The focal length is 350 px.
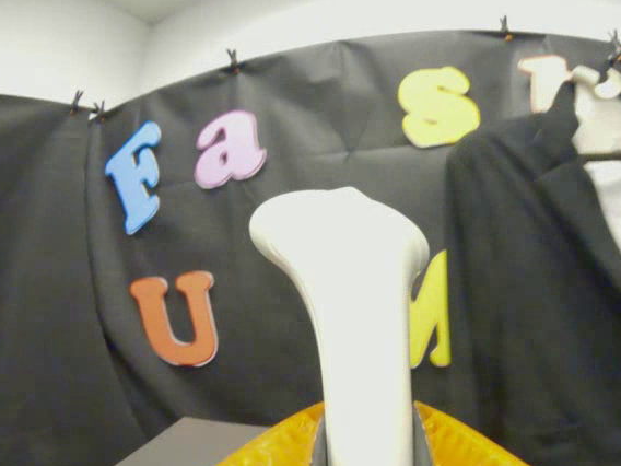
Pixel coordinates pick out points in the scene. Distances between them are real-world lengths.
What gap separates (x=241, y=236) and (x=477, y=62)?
2.634ft

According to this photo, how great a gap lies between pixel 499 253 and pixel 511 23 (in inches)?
38.06

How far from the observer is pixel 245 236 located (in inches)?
32.86

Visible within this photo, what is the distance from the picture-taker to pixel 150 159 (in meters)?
0.918

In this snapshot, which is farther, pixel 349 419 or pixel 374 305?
pixel 374 305

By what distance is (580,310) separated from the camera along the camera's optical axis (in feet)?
0.810

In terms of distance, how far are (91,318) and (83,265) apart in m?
0.179

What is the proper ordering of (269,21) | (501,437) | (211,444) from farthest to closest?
(269,21), (211,444), (501,437)

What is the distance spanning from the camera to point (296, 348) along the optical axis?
2.601 feet

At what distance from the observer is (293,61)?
847 mm

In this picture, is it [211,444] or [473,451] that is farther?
[211,444]

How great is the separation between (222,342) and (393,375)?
813mm

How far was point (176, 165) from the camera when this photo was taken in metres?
0.896

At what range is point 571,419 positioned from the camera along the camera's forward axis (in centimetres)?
22.6

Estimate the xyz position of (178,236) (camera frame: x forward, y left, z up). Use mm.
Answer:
(881, 348, -4)

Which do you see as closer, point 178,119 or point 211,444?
point 211,444

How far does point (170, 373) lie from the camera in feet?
2.869

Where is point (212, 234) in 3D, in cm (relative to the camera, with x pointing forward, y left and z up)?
(85.6, 24.5, -0.1)

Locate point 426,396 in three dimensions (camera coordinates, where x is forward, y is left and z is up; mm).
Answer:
(698, -257, -432)

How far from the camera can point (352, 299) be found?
0.128 meters

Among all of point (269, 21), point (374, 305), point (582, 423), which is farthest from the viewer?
point (269, 21)

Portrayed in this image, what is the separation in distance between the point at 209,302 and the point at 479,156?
0.735 metres

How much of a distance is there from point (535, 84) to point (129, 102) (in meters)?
1.195
